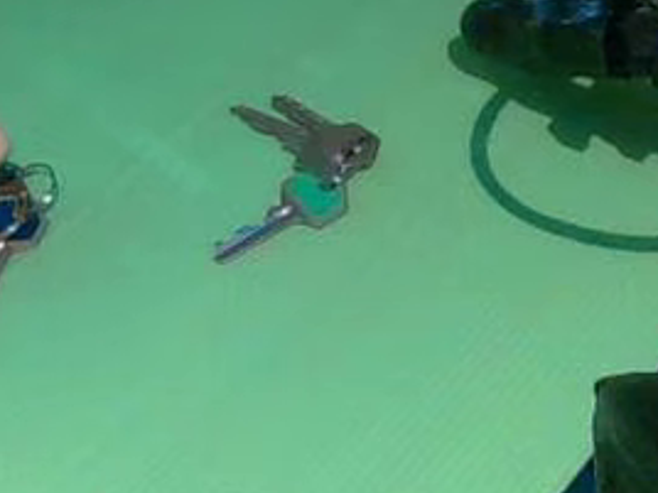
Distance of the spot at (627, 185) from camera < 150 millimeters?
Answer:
no
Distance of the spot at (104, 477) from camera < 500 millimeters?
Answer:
yes
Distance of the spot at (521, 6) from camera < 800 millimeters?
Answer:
yes
